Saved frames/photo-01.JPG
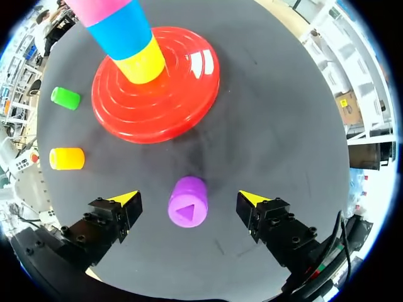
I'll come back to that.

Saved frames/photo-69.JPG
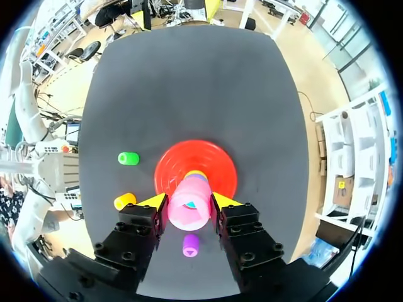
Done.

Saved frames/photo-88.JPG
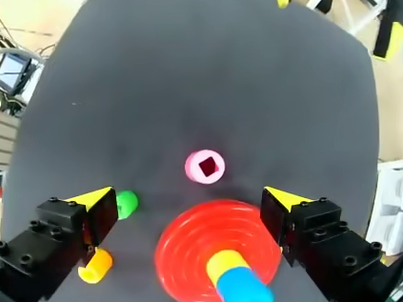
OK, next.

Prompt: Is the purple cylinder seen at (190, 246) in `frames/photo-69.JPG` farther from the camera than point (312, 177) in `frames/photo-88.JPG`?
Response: no

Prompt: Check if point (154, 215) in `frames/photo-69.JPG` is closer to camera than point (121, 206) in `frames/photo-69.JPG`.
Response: yes

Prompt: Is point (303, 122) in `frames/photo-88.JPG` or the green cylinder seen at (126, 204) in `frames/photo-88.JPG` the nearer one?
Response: the green cylinder seen at (126, 204) in `frames/photo-88.JPG`

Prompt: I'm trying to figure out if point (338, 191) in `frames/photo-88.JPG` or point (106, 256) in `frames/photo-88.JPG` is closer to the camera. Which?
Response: point (106, 256) in `frames/photo-88.JPG`

